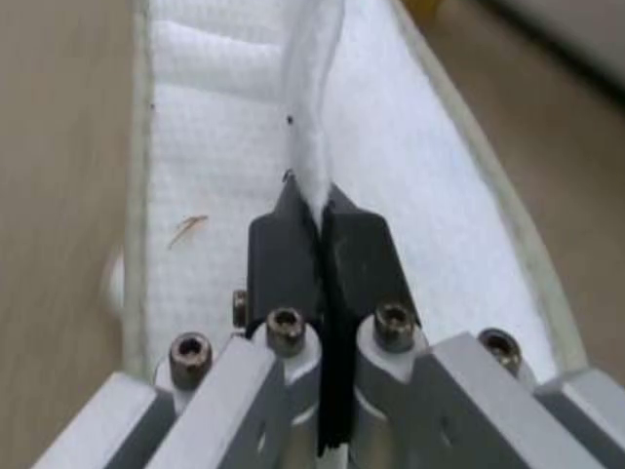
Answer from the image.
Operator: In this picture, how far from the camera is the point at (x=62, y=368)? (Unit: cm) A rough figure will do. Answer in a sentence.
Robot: The point at (x=62, y=368) appears at a camera distance of 29 cm.
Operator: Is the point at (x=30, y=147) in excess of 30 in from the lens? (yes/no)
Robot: no
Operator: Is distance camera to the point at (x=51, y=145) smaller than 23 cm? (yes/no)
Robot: no
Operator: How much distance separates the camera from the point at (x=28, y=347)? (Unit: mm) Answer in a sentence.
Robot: The point at (x=28, y=347) appears at a camera distance of 285 mm.
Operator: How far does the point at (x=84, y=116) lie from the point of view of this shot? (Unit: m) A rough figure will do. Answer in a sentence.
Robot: The point at (x=84, y=116) has a depth from the camera of 0.41 m.
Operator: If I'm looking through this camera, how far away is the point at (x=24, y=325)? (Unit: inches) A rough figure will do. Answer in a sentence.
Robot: From where the picture was taken, the point at (x=24, y=325) is about 11 in away.
